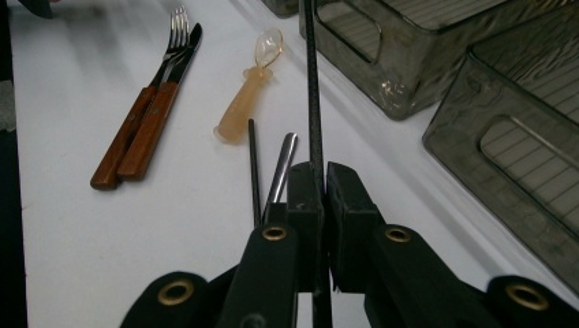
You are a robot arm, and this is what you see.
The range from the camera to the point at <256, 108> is 0.245 metres.
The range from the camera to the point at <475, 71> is 0.153 metres.
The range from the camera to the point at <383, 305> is 0.066 metres.
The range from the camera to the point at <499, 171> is 0.165 metres.
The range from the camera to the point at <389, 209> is 0.187 metres.
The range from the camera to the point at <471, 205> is 0.186 metres.
